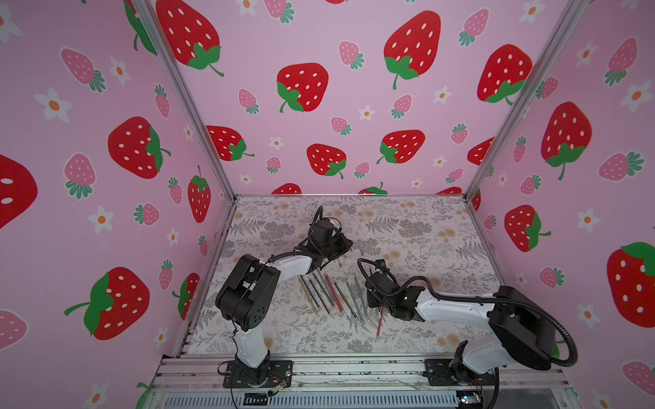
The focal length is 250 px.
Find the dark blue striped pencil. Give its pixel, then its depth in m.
(309, 279), 0.962 m
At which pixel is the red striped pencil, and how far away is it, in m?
(340, 305), 0.889 m
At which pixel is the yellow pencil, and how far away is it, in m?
(302, 283), 0.947 m
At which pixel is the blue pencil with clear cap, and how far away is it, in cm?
(331, 297), 91.2 cm
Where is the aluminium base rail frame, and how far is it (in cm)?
(183, 381), 75.2 cm
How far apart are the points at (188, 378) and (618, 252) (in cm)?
120.7
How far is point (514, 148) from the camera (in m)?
0.963
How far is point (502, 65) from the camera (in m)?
0.829
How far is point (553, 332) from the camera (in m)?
0.456
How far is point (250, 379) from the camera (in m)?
0.688
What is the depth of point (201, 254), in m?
1.019
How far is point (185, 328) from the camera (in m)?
0.886
